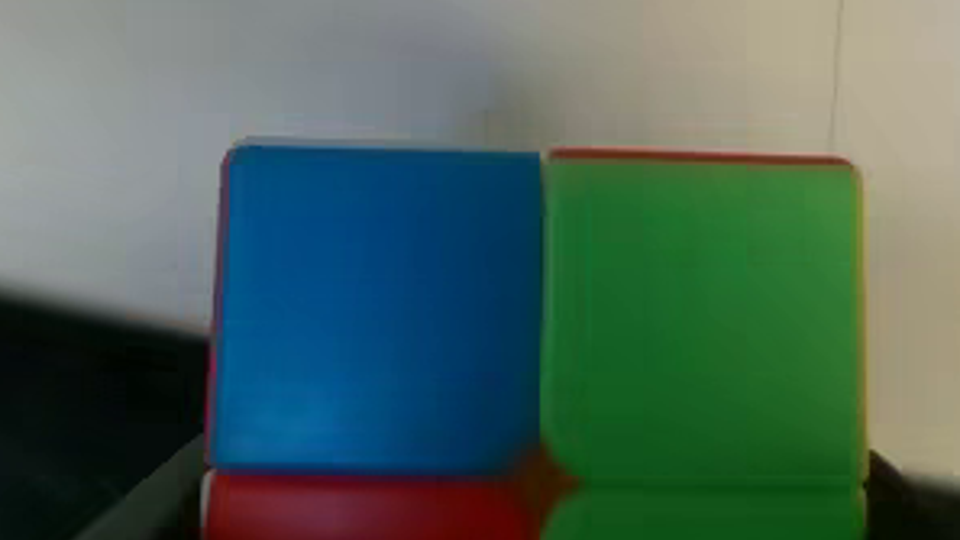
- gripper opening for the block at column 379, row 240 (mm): 24
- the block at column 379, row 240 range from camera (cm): 8
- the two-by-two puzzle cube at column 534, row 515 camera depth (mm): 75
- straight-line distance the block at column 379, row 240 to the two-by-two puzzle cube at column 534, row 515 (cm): 2
